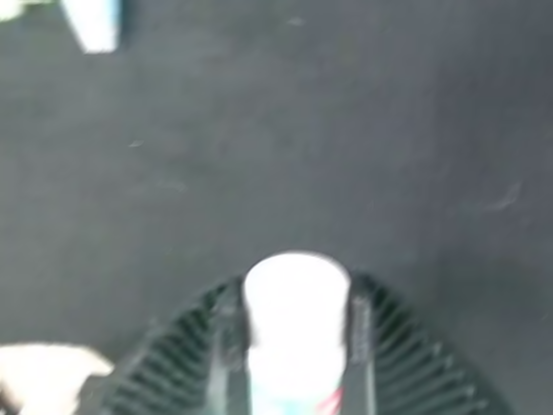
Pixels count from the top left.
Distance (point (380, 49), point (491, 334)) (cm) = 11.3
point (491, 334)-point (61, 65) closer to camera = point (61, 65)
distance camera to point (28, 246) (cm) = 21.6
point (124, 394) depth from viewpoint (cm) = 9.5
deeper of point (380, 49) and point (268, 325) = point (380, 49)
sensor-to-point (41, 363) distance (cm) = 23.7
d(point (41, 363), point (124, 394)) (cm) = 16.0
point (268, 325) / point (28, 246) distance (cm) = 13.0
